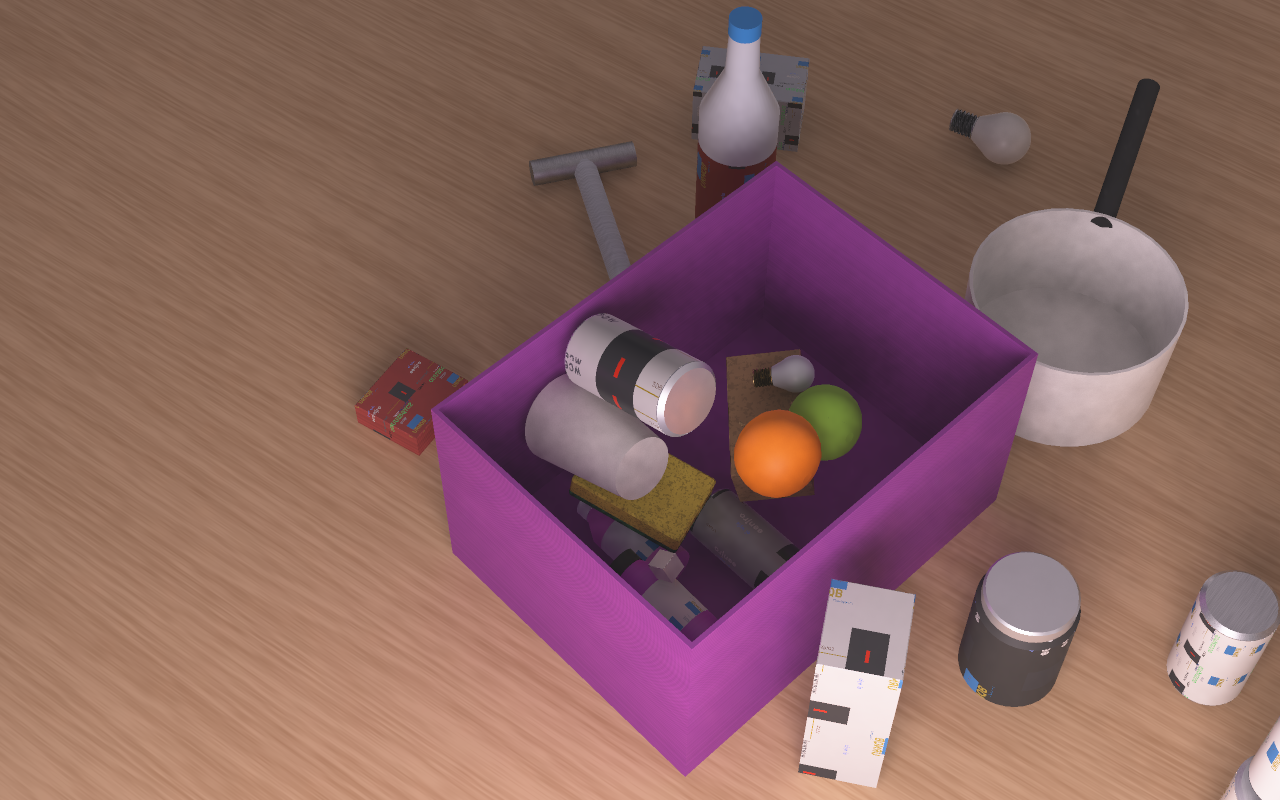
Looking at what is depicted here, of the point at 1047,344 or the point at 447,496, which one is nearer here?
the point at 447,496

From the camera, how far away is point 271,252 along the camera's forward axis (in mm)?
1866

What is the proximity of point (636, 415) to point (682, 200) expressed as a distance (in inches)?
18.51

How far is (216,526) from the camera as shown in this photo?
167.1cm

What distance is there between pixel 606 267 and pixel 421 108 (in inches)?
12.32

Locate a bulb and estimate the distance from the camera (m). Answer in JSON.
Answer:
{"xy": [994, 134], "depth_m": 1.904}

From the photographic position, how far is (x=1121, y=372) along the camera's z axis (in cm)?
163.4

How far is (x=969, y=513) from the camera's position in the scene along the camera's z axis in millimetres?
1656

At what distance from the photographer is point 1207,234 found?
6.181 ft

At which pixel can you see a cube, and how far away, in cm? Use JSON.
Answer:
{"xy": [666, 566], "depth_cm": 153.2}

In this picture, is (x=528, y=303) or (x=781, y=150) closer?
(x=528, y=303)

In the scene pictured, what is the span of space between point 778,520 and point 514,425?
0.266m

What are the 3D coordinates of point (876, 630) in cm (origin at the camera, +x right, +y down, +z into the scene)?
(18.0, 17.5, 139.4)

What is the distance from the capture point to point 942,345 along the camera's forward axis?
1.604 metres

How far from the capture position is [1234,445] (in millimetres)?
1728

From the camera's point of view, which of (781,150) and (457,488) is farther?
(781,150)

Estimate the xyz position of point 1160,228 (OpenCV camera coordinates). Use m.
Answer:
(0.535, -0.176, 1.889)

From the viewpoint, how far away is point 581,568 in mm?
1427

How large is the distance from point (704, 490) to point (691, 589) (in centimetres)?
9.6
